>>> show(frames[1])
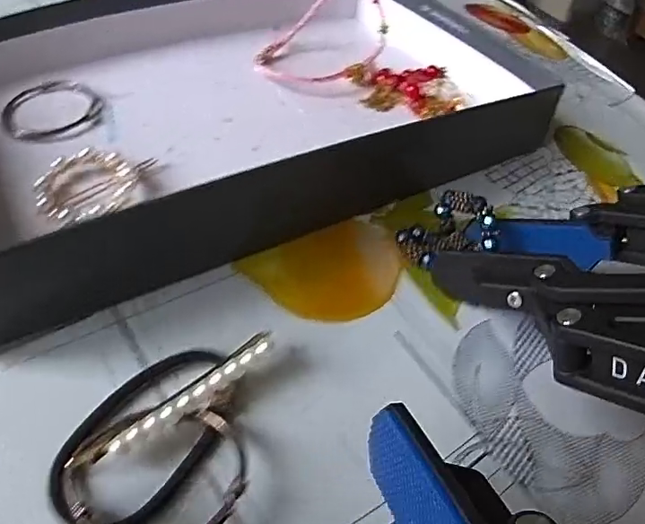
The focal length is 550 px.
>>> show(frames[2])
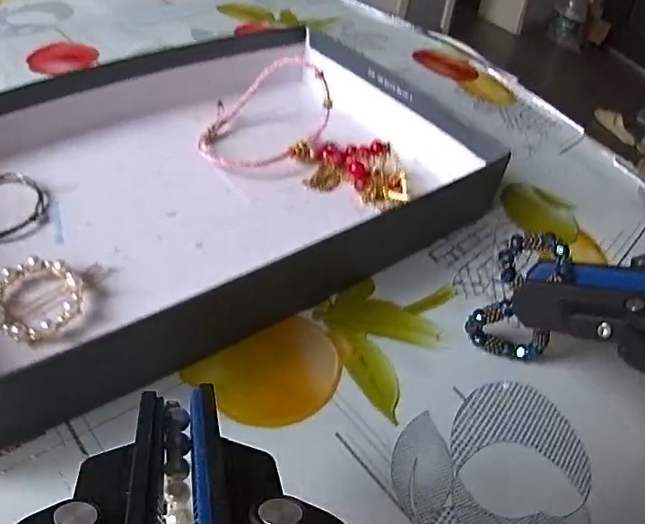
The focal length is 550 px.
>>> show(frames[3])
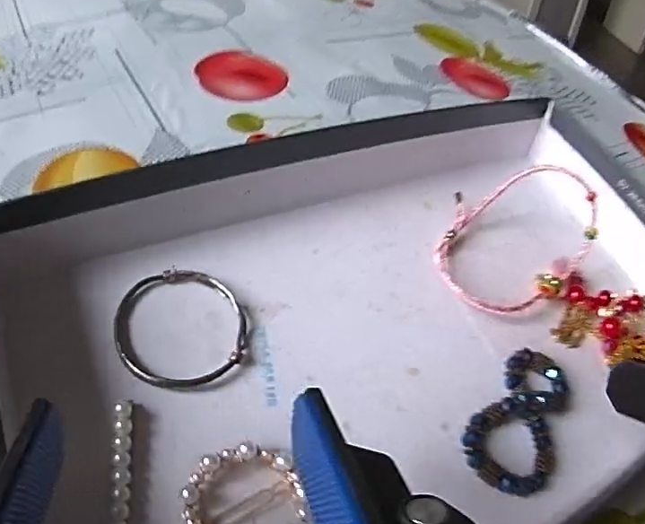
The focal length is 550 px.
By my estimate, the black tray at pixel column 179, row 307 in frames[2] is 0.17 meters from the camera.
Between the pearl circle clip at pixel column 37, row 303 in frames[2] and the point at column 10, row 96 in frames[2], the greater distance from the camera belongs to the point at column 10, row 96 in frames[2].
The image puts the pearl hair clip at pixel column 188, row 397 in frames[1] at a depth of 0.15 meters.
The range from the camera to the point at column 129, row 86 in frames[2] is 0.29 meters.
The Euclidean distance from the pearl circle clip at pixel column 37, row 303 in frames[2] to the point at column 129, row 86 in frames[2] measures 0.15 meters.
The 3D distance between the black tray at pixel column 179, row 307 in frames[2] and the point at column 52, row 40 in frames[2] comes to 0.33 meters.
